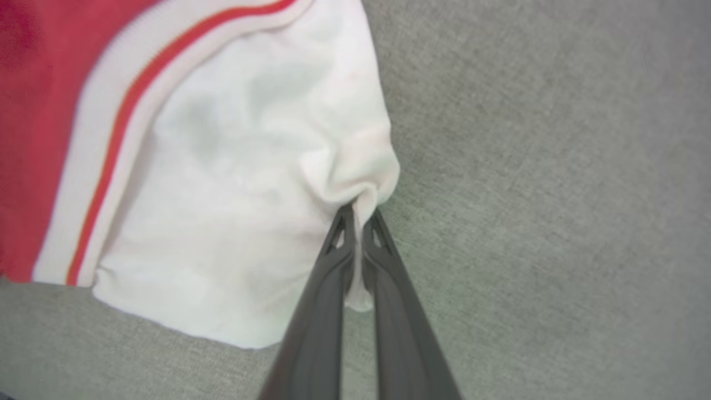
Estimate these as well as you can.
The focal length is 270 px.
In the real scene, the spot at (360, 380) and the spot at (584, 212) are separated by 0.121 m, point to point.
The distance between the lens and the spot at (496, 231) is 0.109 m.
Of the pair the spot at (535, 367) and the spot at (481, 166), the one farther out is the spot at (535, 367).
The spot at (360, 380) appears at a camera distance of 0.120 m.
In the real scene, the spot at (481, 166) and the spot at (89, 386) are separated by 0.208 m, point to point.
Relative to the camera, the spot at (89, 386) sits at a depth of 0.122 m.
